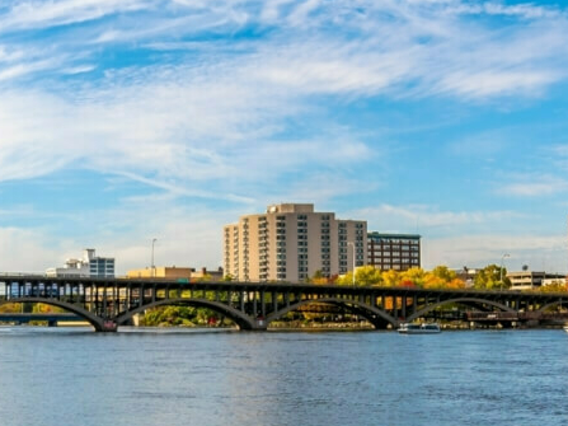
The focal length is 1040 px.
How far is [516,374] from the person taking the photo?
244 feet

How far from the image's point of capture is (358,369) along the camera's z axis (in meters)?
78.6

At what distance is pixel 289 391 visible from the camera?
59.4 meters

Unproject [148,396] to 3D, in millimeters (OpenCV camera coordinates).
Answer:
(-7338, 9876, 55727)

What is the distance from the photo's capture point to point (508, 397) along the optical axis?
56523 mm

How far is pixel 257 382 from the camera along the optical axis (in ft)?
217

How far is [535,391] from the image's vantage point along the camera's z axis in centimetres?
6068

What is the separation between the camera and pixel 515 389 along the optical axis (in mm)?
61449

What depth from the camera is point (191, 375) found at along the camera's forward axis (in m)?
72.1

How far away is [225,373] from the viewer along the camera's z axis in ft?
245

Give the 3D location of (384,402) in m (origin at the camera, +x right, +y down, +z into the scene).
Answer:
(5.02, 9.52, 52.78)
